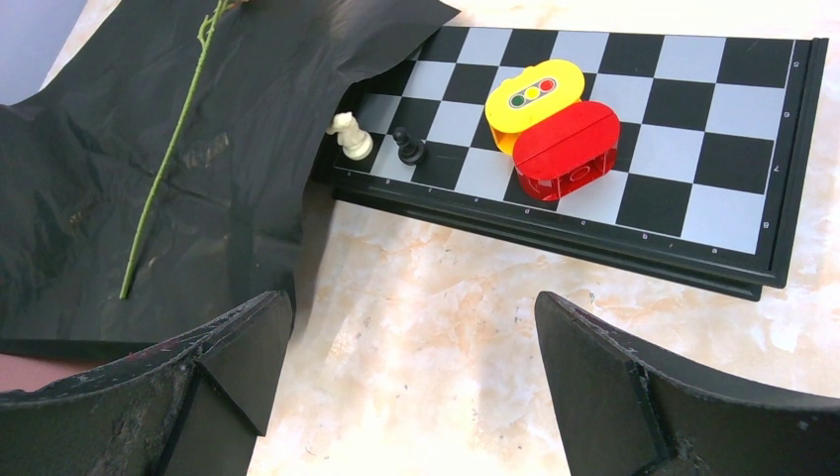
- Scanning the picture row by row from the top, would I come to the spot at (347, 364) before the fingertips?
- No.
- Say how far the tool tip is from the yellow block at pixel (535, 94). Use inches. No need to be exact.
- 7 in.
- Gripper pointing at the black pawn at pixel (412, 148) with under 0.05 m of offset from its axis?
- No.
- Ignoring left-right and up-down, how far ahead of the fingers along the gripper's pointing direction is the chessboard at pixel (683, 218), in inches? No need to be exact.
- 3 in.
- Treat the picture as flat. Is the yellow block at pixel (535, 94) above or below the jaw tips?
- Above.
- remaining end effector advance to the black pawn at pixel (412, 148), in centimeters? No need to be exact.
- 17 cm.
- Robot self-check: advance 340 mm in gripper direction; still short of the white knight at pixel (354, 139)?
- No.
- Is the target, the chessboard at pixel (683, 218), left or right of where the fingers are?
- Right.
